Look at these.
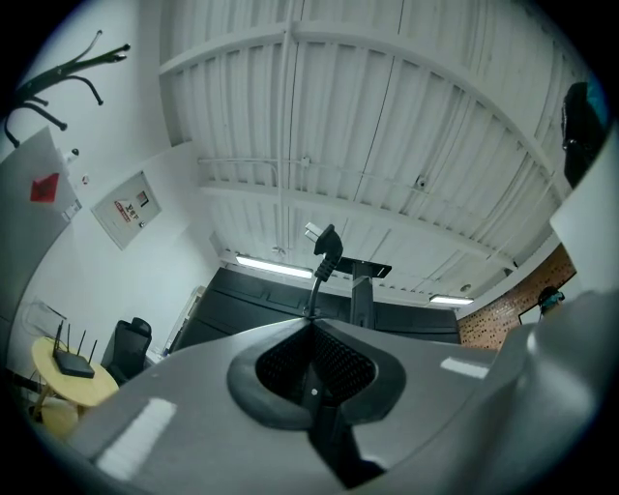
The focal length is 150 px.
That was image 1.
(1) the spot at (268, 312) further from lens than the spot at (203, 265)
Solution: Nope
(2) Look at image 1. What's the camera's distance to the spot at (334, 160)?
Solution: 127.8 centimeters
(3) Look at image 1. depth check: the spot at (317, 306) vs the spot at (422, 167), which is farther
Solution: The spot at (422, 167)
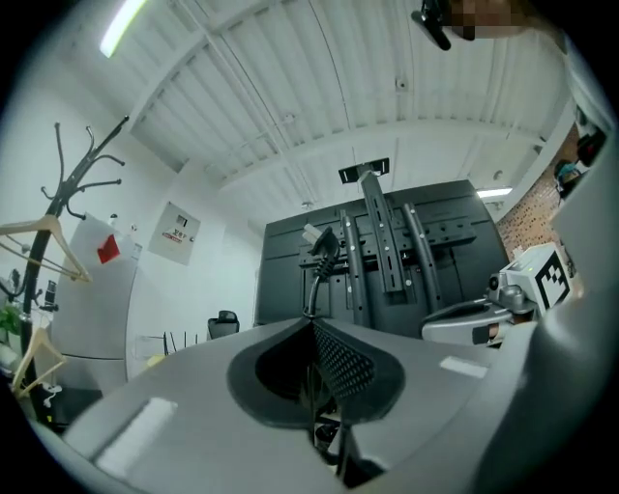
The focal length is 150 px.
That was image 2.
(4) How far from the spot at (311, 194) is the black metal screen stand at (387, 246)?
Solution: 207.2 centimeters
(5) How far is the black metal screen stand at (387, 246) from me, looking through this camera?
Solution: 45.9 centimeters
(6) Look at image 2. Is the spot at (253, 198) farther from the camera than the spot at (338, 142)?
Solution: Yep
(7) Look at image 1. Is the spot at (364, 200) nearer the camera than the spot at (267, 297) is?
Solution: Nope
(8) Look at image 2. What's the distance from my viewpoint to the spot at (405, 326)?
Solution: 38.1 centimeters
